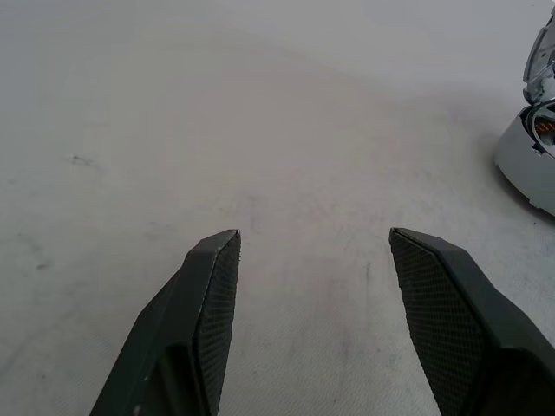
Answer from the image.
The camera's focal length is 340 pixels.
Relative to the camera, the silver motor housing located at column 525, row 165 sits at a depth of 6.9 in.
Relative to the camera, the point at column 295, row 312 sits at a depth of 4.9 in.
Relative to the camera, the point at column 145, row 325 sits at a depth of 2.6 in.
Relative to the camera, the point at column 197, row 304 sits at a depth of 2.6 in.
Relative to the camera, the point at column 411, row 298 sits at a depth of 3.6 in.
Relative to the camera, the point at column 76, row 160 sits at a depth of 6.2 in.
